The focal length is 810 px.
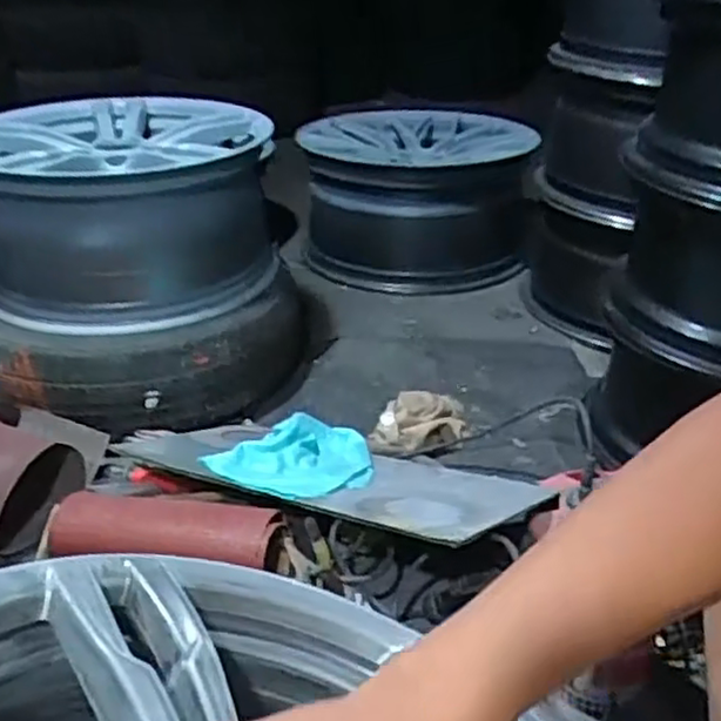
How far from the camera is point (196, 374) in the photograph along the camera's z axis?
47.73 inches

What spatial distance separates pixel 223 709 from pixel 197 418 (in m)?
0.78

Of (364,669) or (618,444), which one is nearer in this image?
(364,669)

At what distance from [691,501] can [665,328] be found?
2.365 feet

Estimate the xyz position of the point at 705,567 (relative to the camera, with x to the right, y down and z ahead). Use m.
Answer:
(0.156, 0.094, 0.369)

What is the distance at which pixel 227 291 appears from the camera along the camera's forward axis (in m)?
1.21

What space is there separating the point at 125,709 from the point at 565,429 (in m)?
0.91

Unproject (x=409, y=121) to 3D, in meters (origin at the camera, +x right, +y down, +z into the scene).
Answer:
(0.113, -0.554, 1.866)

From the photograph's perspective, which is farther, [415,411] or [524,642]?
[415,411]

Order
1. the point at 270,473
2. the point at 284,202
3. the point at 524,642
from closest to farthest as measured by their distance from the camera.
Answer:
the point at 524,642
the point at 270,473
the point at 284,202

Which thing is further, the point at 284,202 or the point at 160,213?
the point at 284,202

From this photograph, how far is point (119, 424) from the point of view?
1186mm

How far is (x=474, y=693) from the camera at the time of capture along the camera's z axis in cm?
34.5

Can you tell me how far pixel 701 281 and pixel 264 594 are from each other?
765mm

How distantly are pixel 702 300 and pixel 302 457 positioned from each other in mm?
585

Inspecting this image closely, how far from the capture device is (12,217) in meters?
1.19

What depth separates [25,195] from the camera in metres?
1.13

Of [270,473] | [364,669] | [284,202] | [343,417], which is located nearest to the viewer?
[364,669]

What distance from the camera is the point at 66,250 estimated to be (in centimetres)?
120.8

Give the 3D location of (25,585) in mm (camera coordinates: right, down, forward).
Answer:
(-216, 145, 524)

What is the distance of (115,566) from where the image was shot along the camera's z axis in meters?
0.58

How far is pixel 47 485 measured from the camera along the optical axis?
41.28 inches

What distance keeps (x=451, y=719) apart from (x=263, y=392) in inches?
39.45
